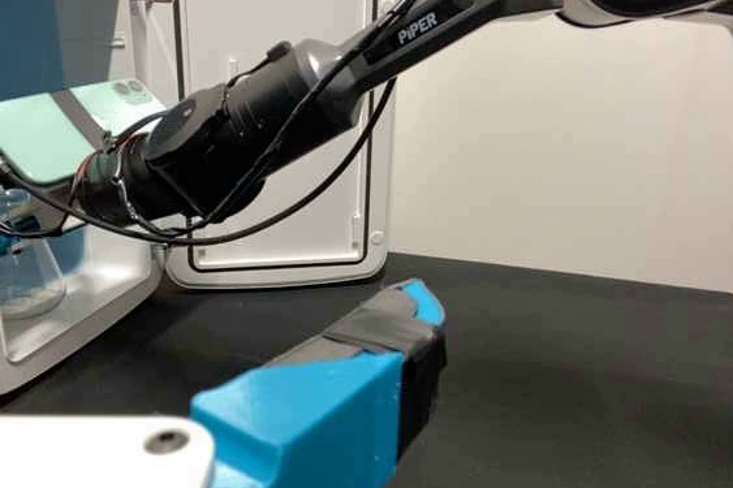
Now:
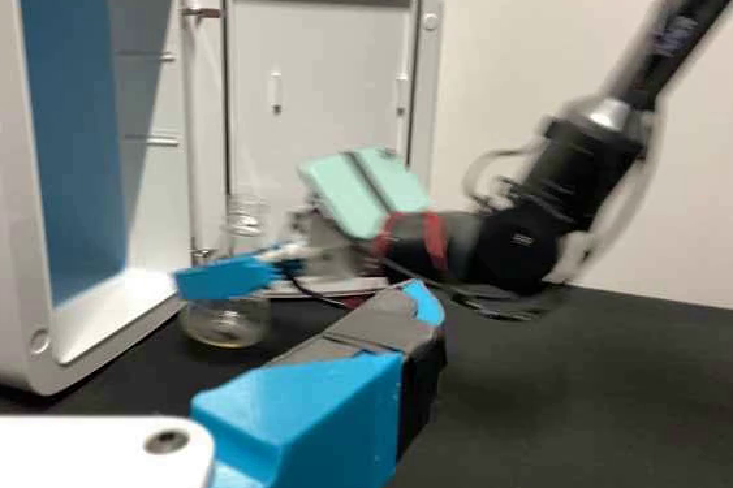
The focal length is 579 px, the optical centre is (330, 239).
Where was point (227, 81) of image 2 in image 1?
[180, 68]
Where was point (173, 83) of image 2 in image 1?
[124, 71]
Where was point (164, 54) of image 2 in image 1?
[113, 40]
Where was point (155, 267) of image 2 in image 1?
[110, 260]
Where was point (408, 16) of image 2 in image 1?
[365, 0]
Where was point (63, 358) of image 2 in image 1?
[14, 356]
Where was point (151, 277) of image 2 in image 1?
[106, 270]
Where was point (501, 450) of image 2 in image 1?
[462, 432]
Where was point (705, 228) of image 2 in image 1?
[658, 208]
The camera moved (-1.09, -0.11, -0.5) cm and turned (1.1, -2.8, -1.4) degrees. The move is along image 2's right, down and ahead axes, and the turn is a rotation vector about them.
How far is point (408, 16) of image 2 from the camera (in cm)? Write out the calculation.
In image 1: (365, 0)
Lens distortion: small
Corrected for the turn = (365, 0) rotated by (-1.1, 2.8, 1.4) degrees = (399, 13)
Disparity in x = 399 − 408 = -9 px, too small to triangulate
Depth ≈ 65.2 cm
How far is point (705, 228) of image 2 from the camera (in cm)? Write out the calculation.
In image 1: (658, 208)
Lens distortion: too large to triangulate
Depth ≈ 74.5 cm
